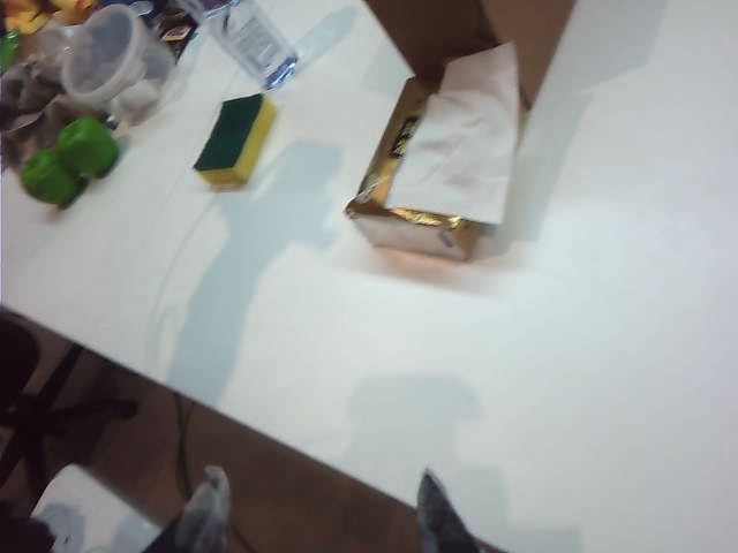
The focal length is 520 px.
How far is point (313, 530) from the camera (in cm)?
120.3
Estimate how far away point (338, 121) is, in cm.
57.2
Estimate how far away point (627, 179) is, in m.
0.371
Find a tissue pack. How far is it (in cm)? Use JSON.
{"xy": [450, 235], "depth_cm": 37.7}
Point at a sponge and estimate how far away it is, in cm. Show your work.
Position in the image: (228, 156)
Opposite edges: (215, 187), (257, 95)
Span in pixels = sqrt((257 - 215)^2 + (187 - 95)^2) = 101 px
Physical span: about 12.2 cm
Distance from the camera = focal length * physical span / span in pixels = 520 * 12.2 / 101 = 62.8 cm
